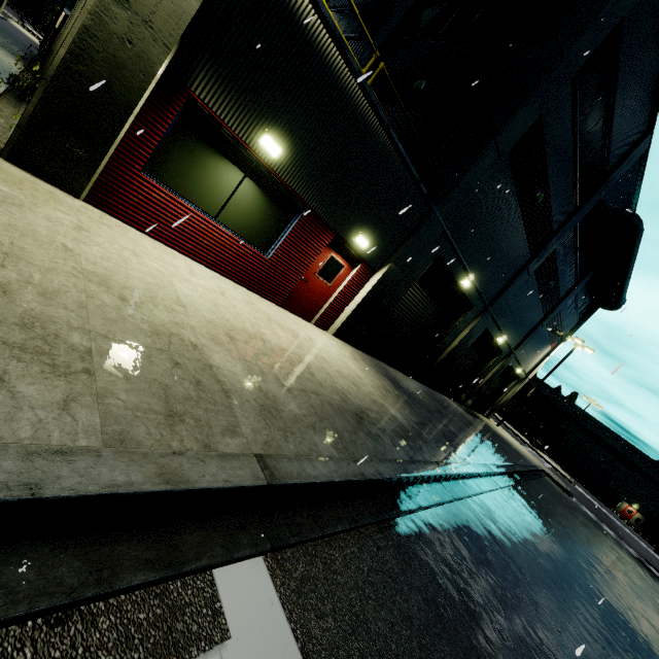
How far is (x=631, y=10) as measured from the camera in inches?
383

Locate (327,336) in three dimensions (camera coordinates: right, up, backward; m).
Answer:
(-0.05, -0.20, -10.09)

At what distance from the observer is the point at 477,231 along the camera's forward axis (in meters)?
12.0

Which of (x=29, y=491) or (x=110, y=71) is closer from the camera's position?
(x=29, y=491)

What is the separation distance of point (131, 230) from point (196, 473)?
16.6ft

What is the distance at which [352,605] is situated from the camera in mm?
2717

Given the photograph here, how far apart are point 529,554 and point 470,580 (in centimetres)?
378

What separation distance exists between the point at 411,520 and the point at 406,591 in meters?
1.36

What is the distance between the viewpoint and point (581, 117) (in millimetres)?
11570

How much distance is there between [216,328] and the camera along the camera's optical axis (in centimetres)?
477

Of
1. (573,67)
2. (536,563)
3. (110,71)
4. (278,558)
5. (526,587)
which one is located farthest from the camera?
(573,67)

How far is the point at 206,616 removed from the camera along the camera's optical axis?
1.93 meters

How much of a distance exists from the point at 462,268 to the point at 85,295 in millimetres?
12487

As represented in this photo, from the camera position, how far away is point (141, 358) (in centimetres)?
303

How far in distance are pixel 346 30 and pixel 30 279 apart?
2070cm

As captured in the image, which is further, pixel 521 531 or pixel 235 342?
pixel 521 531

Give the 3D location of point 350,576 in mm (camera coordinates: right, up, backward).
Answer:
(190, -2225, -2973)

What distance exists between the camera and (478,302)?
15344 millimetres

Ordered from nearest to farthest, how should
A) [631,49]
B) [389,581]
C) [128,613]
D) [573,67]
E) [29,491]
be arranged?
[29,491] → [128,613] → [389,581] → [573,67] → [631,49]

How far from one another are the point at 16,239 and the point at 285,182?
16.3ft

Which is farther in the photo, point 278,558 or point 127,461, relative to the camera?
point 278,558

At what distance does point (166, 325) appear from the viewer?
3844 mm

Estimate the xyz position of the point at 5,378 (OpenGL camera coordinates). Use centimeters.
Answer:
(-196, -30, -199)
